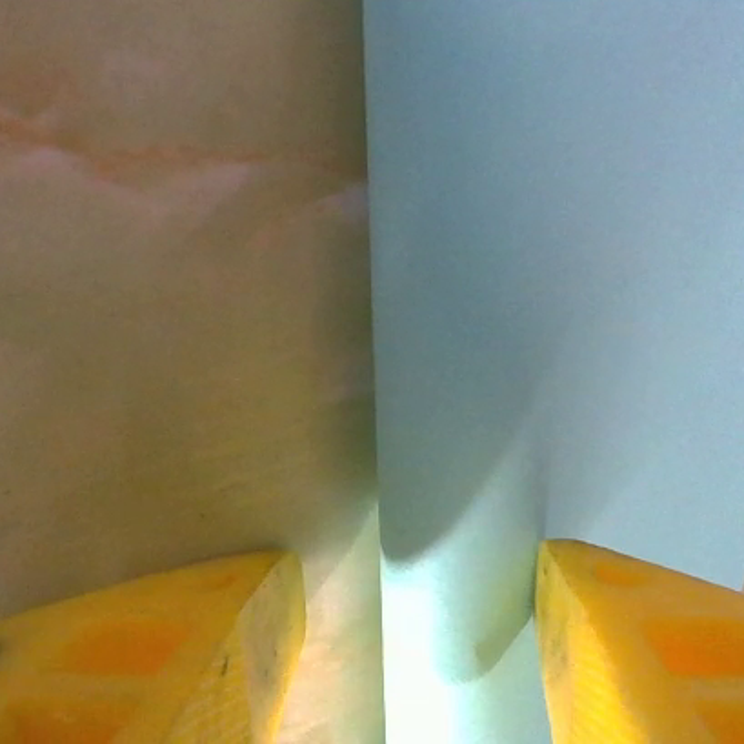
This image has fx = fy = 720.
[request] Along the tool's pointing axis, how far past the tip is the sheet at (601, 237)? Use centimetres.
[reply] 2.2
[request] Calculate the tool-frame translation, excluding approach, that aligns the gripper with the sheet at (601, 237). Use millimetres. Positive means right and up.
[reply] 26, 33
